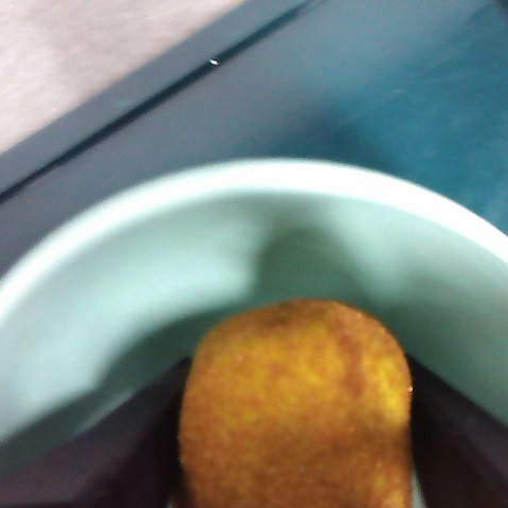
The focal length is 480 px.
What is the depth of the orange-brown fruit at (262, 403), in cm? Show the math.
Real span ≈ 4.6 cm
Opposite edges: (181, 403), (411, 403)
Apparent span = 411 - 181 = 230 px
Distance = focal length * real span / apparent span = 480 * 4.6 / 230 = 9.6 cm
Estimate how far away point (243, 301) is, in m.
0.139
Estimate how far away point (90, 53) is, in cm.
14.8
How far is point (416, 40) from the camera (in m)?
0.153
